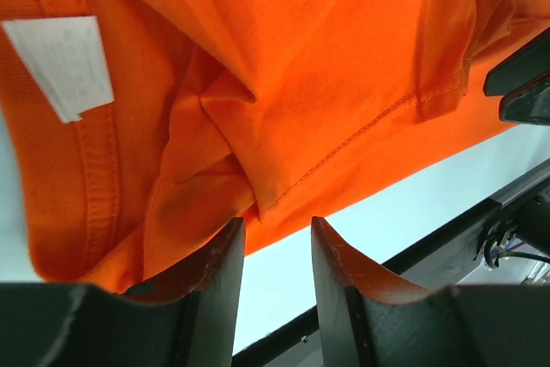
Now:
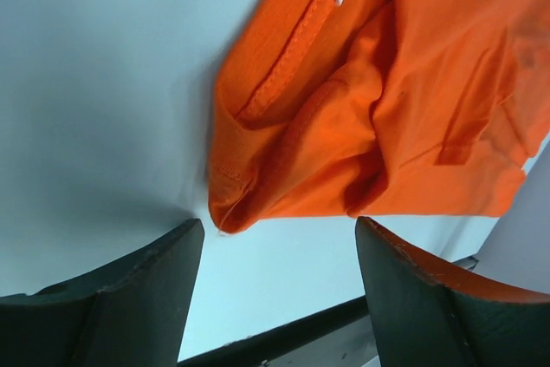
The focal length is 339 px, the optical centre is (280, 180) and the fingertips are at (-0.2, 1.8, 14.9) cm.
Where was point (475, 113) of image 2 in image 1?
[445, 34]
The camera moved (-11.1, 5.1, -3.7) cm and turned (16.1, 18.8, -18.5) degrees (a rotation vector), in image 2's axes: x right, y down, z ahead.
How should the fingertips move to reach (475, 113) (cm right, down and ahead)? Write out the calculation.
Match in image 1: (445, 34)
Lens distortion: small
Corrected for the turn = (445, 34) rotated by (-16.1, -18.8, 18.5) degrees = (336, 179)
Shift in x = 336 − 475 = -139 px
Pixels from centre = 336 − 280 = 56 px
Depth = (focal length × move right − pixels from centre × move ahead) ÷ shift = (339 × (-11.1) − 56 × (-3.7)) ÷ (-139) = (-3762.9 − (-207.2)) ÷ (-139) = -3555.7 ÷ (-139) = 25.6 cm
Right of the camera = (x − centre x) × depth ÷ focal length = (475 − 280) × 25.6 ÷ 339 = 14.7 cm
Down from the camera = (y − centre y) × depth ÷ focal length = (113 − 180) × 25.6 ÷ 339 = -5.1 cm
From the fingertips = (right, down, depth) − fingertips = (14.7, -5.1, 25.6) − (-0.2, 1.8, 14.9) = (14.9, -6.9, 10.7) cm
Is that point where the fingertips would close? no
